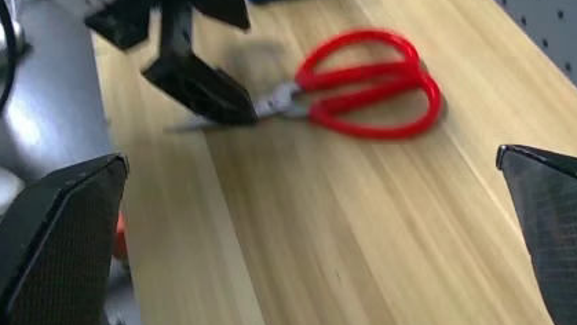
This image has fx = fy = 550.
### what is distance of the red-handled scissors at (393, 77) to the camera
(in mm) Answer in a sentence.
Its depth is about 344mm.

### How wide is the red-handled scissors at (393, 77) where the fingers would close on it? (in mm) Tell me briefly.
89mm or so.

